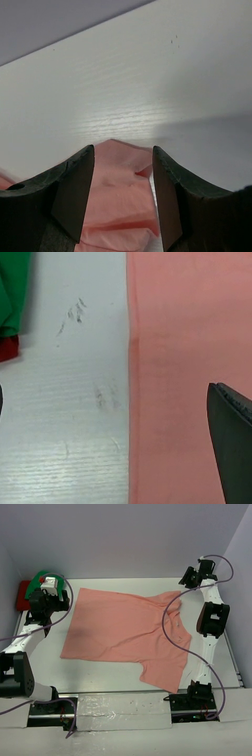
- does the point at (x=119, y=319) sit further than 70 cm away from the lens
- no
- the depth at the point at (x=203, y=309) in centimetres? A rough figure will do.
- approximately 36 cm
- In terms of distance from the camera, does the point at (x=213, y=436) exceed the point at (x=108, y=438)?
- no
- Find the distance between the point at (x=85, y=425) and the camera. Measure in centimetres. A rough figure will do.
- approximately 33 cm
- distance from camera to the point at (x=223, y=368) in centimetres? A rough figure will do.
- approximately 34 cm
- the depth at the point at (x=75, y=333) in centimetres? A rough figure will do.
- approximately 35 cm
